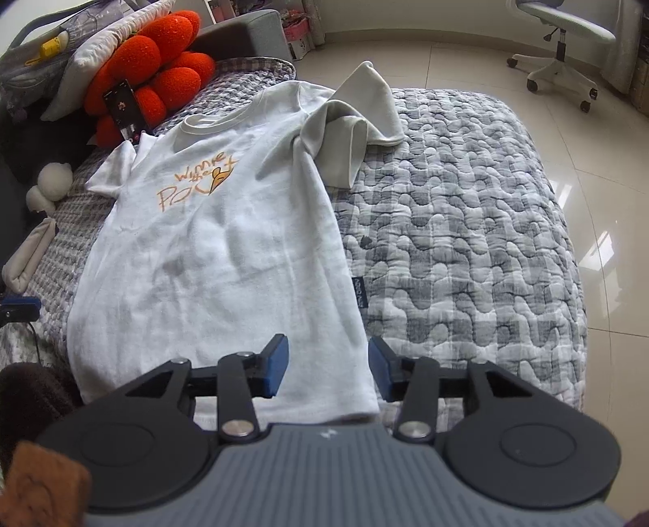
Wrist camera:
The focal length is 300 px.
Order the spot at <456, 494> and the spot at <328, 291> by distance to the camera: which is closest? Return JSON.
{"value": "spot at <456, 494>"}

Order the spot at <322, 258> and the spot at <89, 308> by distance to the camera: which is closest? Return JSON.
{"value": "spot at <322, 258>"}

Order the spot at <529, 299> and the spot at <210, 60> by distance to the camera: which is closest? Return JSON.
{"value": "spot at <529, 299>"}

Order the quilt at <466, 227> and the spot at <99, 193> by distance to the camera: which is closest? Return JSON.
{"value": "quilt at <466, 227>"}

